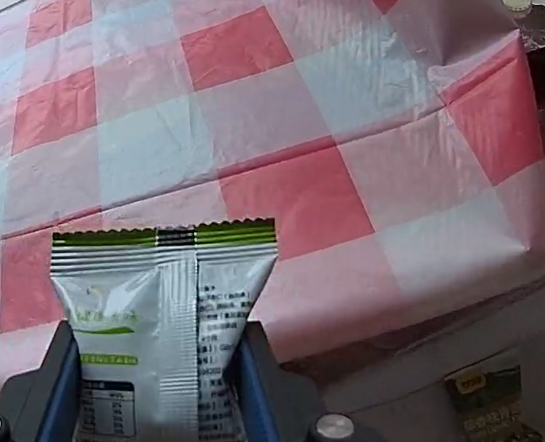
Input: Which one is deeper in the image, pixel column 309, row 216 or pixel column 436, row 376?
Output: pixel column 436, row 376
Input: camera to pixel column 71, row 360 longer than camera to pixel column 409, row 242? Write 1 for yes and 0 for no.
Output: 0
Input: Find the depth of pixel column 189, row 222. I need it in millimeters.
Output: 209 millimetres
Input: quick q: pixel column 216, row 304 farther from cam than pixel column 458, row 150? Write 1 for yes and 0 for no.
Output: 0
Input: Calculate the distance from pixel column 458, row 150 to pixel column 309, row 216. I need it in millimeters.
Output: 74 millimetres
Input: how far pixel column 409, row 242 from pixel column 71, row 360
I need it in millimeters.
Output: 137 millimetres
